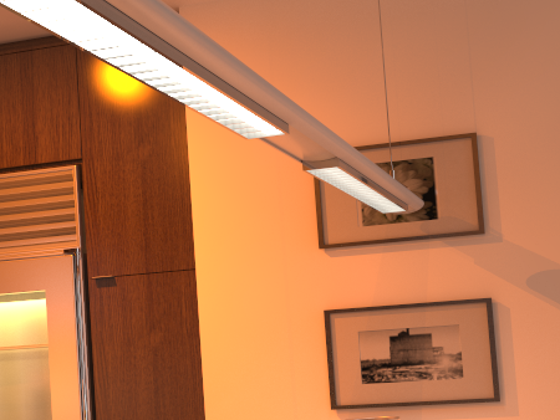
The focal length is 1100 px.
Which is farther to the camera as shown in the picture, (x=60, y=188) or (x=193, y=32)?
(x=60, y=188)

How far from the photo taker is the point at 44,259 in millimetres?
3628

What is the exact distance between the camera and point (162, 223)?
3.56 m

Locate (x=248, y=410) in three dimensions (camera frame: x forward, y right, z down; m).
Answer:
(3.38, -0.10, 0.62)

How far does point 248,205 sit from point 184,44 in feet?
7.08

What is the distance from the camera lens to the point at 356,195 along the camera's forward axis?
2.63 m

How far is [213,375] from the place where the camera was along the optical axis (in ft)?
11.2

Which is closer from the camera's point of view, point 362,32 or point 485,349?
point 485,349

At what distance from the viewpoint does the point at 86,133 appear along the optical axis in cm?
366

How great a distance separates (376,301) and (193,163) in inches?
28.8

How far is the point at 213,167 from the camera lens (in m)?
3.49

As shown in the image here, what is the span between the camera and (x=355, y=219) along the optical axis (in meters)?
3.34

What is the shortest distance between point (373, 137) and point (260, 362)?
0.77 metres

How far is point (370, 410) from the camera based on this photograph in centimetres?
328

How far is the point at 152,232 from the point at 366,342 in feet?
2.60

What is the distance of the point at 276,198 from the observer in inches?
135

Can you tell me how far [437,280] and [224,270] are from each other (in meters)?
0.66

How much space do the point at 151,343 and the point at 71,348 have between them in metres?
0.27

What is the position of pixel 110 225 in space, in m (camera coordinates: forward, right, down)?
(3.60, -0.56, 0.05)

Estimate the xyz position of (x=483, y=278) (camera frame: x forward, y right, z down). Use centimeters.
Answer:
(323, 59, 20)

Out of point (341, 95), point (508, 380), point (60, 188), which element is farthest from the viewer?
point (60, 188)

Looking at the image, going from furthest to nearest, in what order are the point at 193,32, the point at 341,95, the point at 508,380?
the point at 341,95, the point at 508,380, the point at 193,32

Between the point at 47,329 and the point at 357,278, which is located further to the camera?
the point at 47,329
